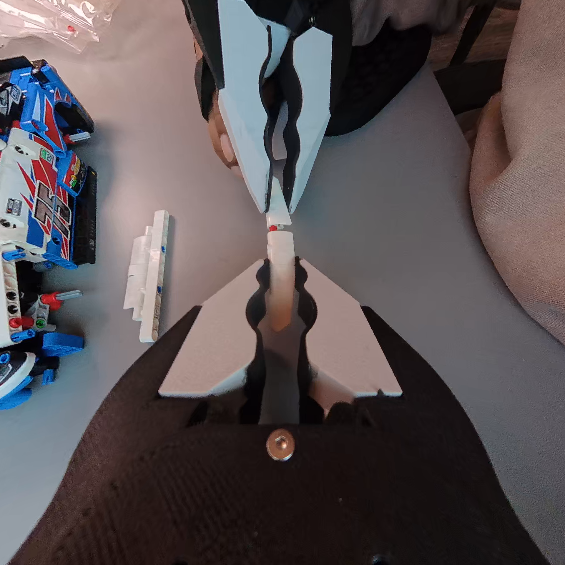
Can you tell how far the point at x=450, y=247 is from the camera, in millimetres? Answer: That's 168mm.
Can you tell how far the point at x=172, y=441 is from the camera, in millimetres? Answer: That's 51mm.
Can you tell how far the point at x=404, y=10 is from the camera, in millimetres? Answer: That's 199mm.
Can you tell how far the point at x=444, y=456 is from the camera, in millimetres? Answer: That's 52mm.
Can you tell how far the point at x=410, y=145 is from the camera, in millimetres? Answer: That's 205mm.
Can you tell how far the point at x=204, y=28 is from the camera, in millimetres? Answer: That's 114mm.
